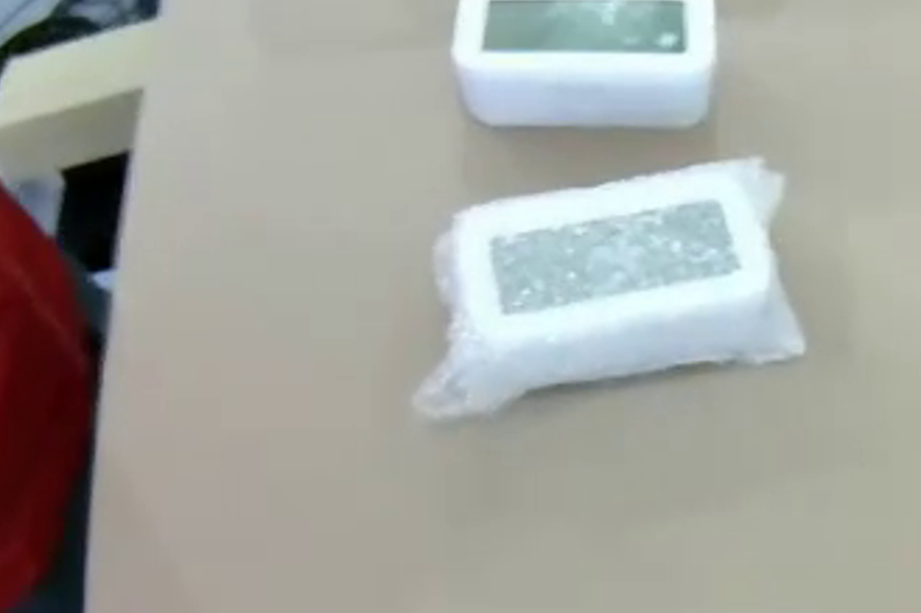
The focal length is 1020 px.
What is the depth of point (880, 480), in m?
0.46
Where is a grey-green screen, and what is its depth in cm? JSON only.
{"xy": [586, 26], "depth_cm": 50.9}
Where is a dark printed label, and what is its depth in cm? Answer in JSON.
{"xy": [611, 278], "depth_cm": 44.4}
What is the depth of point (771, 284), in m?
0.44
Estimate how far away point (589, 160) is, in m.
0.53
